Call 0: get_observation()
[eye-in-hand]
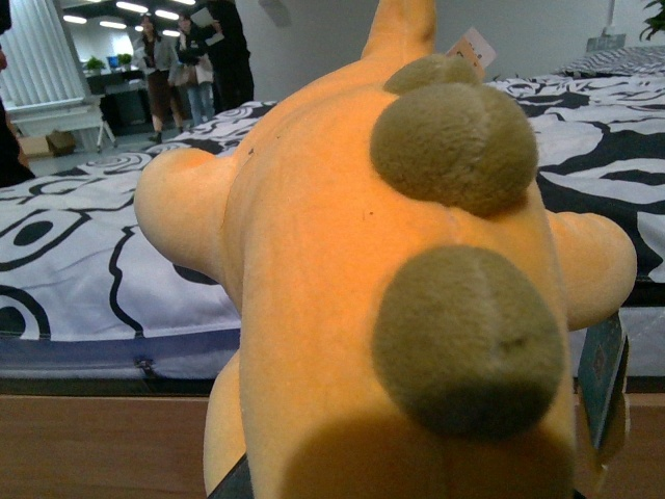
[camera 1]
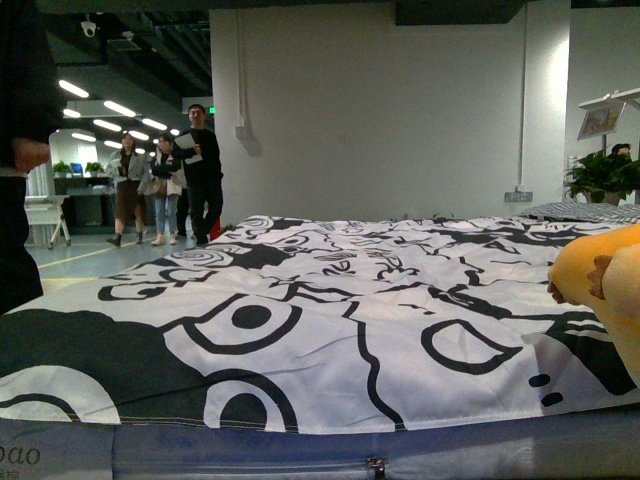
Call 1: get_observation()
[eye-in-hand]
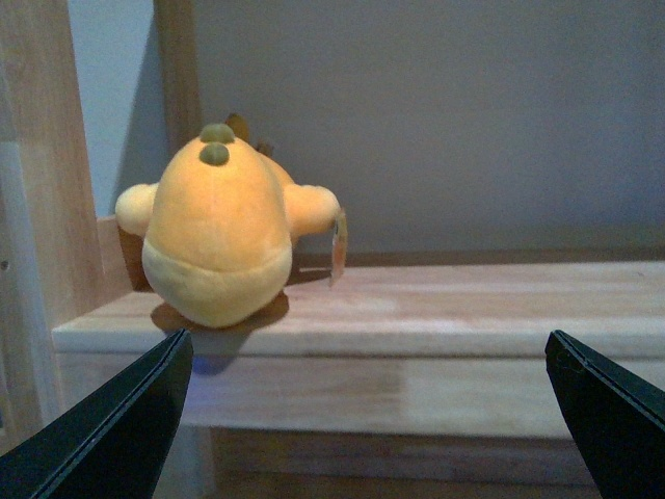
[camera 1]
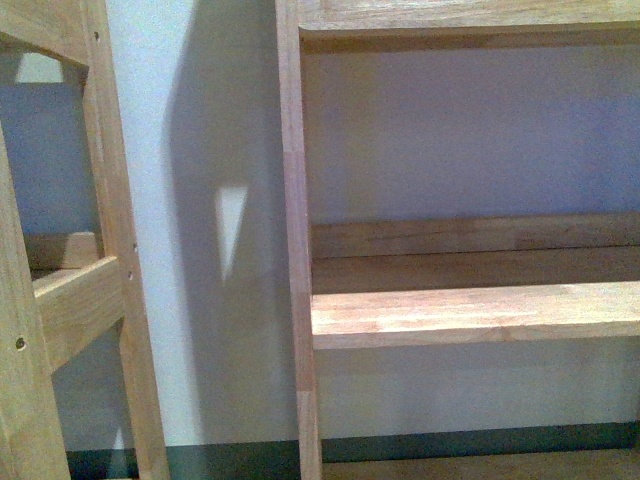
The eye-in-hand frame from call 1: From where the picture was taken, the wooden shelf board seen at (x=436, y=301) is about 31.5 centimetres away.
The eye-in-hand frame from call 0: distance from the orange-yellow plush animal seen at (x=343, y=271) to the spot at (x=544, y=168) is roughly 42.5 centimetres
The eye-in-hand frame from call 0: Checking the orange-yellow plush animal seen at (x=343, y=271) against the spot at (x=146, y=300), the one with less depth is the orange-yellow plush animal seen at (x=343, y=271).
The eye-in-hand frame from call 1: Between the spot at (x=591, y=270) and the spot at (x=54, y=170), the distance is 46.6 centimetres.
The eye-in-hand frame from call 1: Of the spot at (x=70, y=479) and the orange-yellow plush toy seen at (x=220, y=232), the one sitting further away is the orange-yellow plush toy seen at (x=220, y=232).
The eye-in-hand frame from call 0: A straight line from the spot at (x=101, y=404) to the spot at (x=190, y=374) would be 9.2 centimetres long.
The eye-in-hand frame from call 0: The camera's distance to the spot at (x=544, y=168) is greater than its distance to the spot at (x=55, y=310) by 9.5 centimetres.
